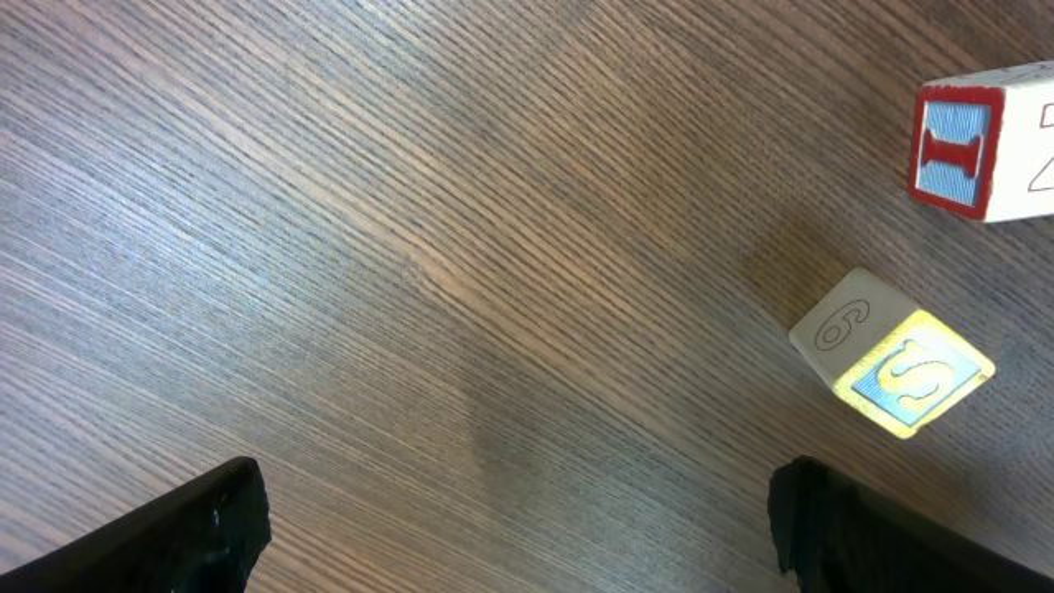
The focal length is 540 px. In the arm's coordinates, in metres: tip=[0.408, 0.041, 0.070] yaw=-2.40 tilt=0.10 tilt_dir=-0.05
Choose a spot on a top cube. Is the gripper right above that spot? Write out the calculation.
Top cube: at (982, 142)
Going straight down, the gripper lands at: (543, 308)
Gap right in the picture ≈ 0.099 m
Gap up in the picture ≈ 0.056 m
Picture right, in the arm's axes = (cos(yaw), sin(yaw)) = (cos(-2.40), sin(-2.40)) = (-0.737, -0.675)
Picture up, in the arm's axes = (-sin(yaw), cos(yaw)) = (0.675, -0.737)
Move = gap right × picture right + gap up × picture up = 0.099 × (-0.737, -0.675) + 0.056 × (0.675, -0.737) = (-0.035, -0.108) m
Target = tip + move = (0.408, 0.041) + (-0.035, -0.108) = (0.373, -0.067) m
Distance to move = √((-0.035)² + (-0.108)²) = 0.114 m
Lined up (within 0.02 m)? 0.114 ≥ 0.02, so no
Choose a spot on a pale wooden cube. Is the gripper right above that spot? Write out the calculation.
Pale wooden cube: at (895, 363)
Going straight down, the gripper lands at: (543, 308)
Gap right in the picture ≈ 0.091 m
Gap up in the picture ≈ 0.002 m
Picture right, in the arm's axes = (cos(yaw), sin(yaw)) = (cos(-2.40), sin(-2.40)) = (-0.737, -0.675)
Picture up, in the arm's axes = (-sin(yaw), cos(yaw)) = (0.675, -0.737)
Move = gap right × picture right + gap up × picture up = 0.091 × (-0.737, -0.675) + 0.002 × (0.675, -0.737) = (-0.066, -0.063) m
Target = tip + move = (0.408, 0.041) + (-0.066, -0.063) = (0.342, -0.022) m
Distance to move = √((-0.066)² + (-0.063)²) = 0.091 m
Lined up (within 0.02 m)? 0.091 ≥ 0.02, so no
